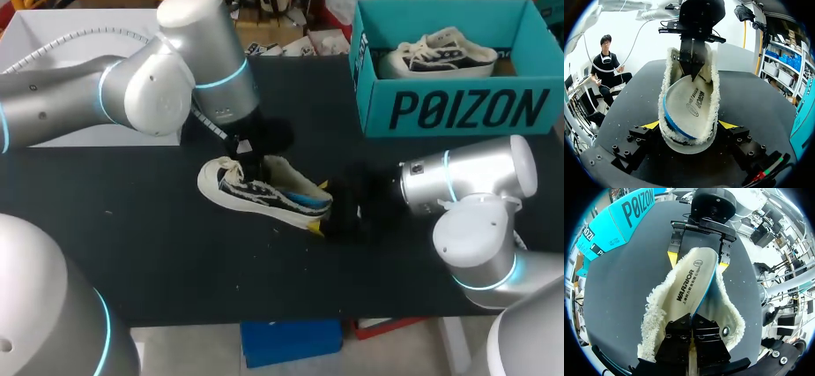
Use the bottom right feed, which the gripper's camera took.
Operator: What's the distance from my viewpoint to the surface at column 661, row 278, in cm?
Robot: Its depth is about 16.3 centimetres.
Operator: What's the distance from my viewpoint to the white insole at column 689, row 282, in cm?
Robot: Its depth is about 12.4 centimetres.
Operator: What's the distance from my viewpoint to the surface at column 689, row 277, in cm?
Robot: Its depth is about 12.7 centimetres.
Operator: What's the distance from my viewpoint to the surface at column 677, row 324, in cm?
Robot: Its depth is about 7.8 centimetres.
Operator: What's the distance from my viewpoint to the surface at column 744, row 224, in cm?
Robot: Its depth is about 112.9 centimetres.
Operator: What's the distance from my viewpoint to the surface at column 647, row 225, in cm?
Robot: Its depth is about 20.9 centimetres.
